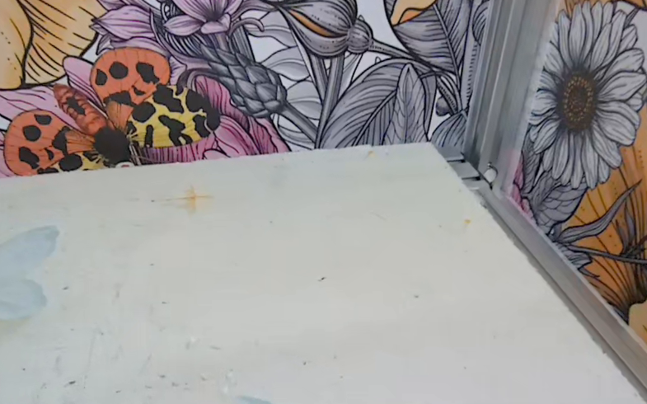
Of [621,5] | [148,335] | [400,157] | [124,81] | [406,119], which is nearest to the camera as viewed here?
[148,335]

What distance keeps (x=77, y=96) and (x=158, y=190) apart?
0.088 meters

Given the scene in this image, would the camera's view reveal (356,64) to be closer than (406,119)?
Yes

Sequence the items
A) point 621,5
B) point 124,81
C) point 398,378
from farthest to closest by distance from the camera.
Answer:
point 124,81
point 621,5
point 398,378

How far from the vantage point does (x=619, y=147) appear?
381 mm

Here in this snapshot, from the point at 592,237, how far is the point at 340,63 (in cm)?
23.1

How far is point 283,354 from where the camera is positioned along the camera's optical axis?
0.277m

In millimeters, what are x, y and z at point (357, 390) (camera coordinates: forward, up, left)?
(258, -87, -16)

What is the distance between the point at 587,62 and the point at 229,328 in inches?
12.11

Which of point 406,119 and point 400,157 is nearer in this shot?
point 400,157

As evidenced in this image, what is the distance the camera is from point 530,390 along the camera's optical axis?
0.261 metres

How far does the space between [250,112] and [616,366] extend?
31.7 cm

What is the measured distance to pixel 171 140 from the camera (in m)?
0.459

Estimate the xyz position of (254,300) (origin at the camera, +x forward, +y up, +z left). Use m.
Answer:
(0.311, -0.054, 0.039)

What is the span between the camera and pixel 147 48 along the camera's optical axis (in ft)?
1.383

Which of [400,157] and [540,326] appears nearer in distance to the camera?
[540,326]

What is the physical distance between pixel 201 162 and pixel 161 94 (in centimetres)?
5.3

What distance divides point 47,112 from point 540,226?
1.287 ft

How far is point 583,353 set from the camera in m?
0.283

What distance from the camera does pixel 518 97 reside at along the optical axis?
0.474m

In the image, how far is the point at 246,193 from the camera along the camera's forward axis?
40.5cm

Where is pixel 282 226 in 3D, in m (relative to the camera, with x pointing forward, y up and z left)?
(0.374, -0.018, 0.027)

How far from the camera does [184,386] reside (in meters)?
0.258
